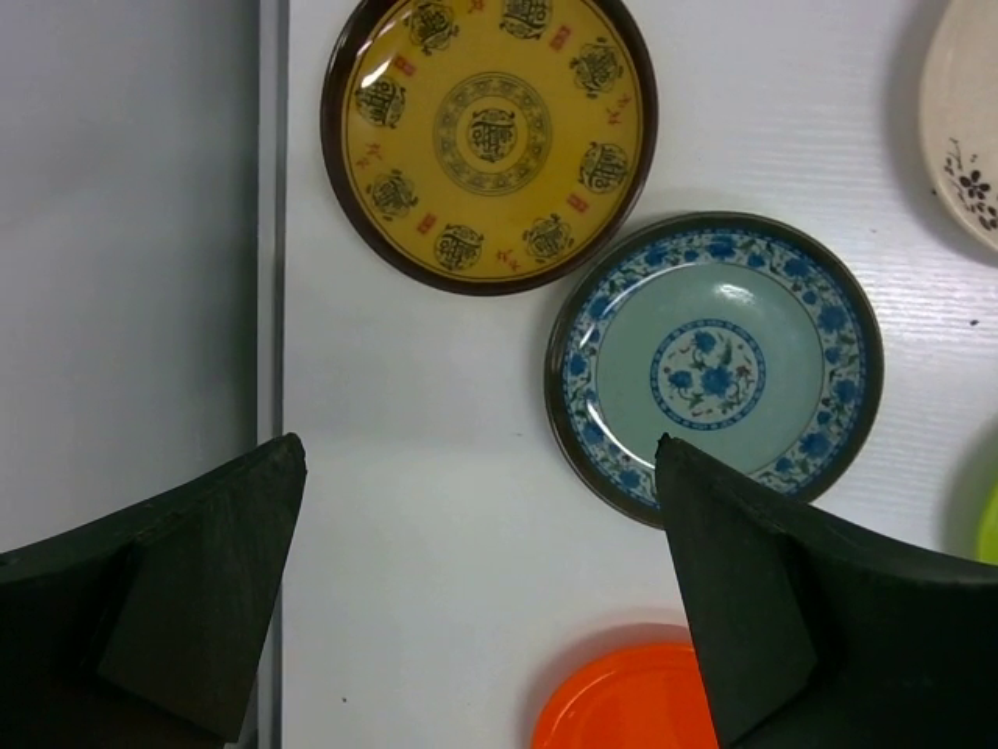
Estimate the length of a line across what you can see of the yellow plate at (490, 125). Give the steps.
Real span ≈ 14.9 cm
Opposite edges: (323, 147), (652, 147)
Apparent span = 652 − 323 = 329 px
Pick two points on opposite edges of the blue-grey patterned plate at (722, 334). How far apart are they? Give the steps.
Real span ≈ 15.0 cm
Opposite edges: (546, 391), (878, 336)
Apparent span = √((878 − 546)² + (391 − 336)²) = 337 px
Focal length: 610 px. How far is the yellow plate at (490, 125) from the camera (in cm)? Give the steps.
Distance = focal length × real span ÷ apparent span = 610 × 14.9 ÷ 329 = 27.6 cm
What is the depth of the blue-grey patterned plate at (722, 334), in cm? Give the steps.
Distance = focal length × real span ÷ apparent span = 610 × 15.0 ÷ 337 = 27.2 cm
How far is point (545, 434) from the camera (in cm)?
31.0
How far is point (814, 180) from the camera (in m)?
0.272
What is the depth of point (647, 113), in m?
0.264
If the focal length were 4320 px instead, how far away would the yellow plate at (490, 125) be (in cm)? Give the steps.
Distance = focal length × real span ÷ apparent span = 4320 × 14.9 ÷ 329 = 195.6 cm
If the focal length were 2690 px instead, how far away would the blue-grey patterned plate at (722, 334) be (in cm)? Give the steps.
Distance = focal length × real span ÷ apparent span = 2690 × 15.0 ÷ 337 = 119.7 cm
